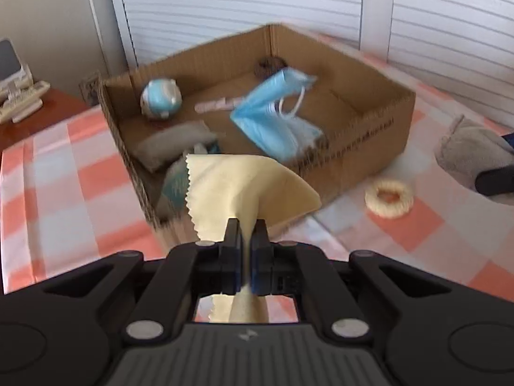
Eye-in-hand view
Question: Facing the same way as the lens, would the round blue-and-white toy be off to your left or right?
Answer: Left

Question: If the robot turned its wrist camera as little as possible so that the round blue-and-white toy ended up dead centre, would it turn left or right?
Answer: Left

Question: To get the cardboard box at pixel (374, 124) more centred, should the arm rotate the camera a bit right?
Answer: Yes

